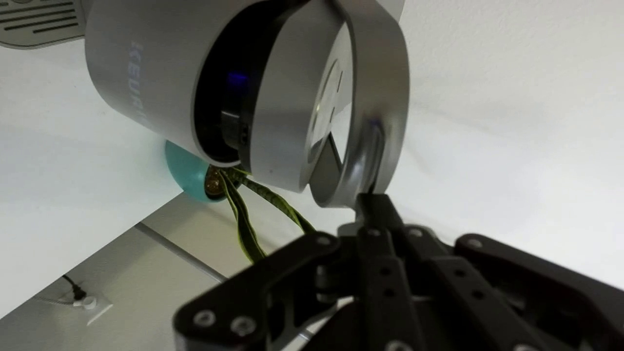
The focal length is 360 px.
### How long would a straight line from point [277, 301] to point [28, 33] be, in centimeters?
37.2 cm.

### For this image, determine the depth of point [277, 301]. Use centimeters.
9.8 cm.

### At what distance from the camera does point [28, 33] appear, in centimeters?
32.4 cm.

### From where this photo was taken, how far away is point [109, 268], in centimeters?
112.3 cm.

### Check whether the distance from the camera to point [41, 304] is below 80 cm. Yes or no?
No.

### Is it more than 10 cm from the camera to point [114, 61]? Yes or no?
Yes.

